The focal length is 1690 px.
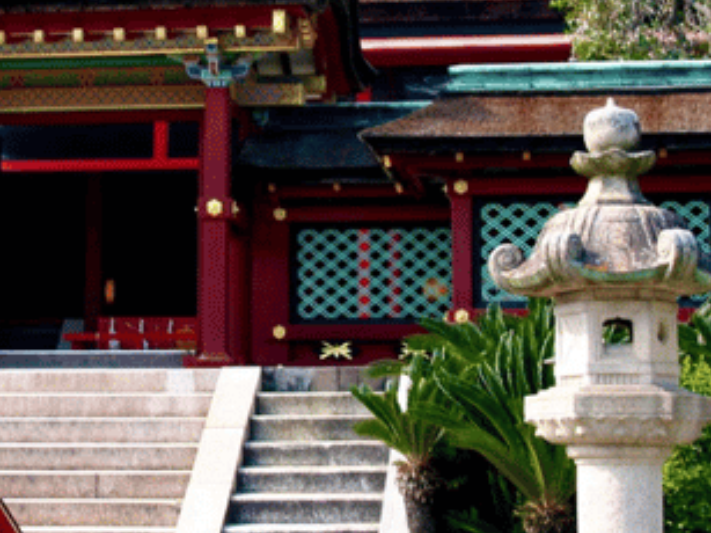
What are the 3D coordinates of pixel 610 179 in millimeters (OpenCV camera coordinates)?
(1425, -490, 9618)

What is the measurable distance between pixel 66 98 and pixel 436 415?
7094mm

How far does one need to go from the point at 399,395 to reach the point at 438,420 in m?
1.10

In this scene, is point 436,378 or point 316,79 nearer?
point 436,378

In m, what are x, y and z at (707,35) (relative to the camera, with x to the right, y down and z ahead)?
(4.03, -2.65, 19.68)

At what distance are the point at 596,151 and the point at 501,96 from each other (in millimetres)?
6622

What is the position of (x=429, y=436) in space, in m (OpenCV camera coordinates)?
(0.53, 1.22, 12.25)

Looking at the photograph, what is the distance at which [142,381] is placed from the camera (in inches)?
597

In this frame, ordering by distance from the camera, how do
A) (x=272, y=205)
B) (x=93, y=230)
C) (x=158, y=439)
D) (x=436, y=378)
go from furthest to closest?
(x=93, y=230) > (x=272, y=205) > (x=158, y=439) > (x=436, y=378)

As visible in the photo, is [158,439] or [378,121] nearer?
[158,439]

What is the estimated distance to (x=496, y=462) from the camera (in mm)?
11561

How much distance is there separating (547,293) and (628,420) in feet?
2.94

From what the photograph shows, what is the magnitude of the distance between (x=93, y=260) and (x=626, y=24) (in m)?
7.50

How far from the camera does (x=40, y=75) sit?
17.1 meters

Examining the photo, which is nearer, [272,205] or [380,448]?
[380,448]

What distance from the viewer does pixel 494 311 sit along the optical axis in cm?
1279

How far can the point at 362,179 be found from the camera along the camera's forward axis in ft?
56.4

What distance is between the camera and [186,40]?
16218 mm

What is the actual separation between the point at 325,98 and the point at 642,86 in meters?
4.15

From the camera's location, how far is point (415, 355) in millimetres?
13048

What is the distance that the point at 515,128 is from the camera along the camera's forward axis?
613 inches

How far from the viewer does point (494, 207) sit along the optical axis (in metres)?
16.3

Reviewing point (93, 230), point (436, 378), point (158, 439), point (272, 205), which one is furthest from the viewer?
point (93, 230)
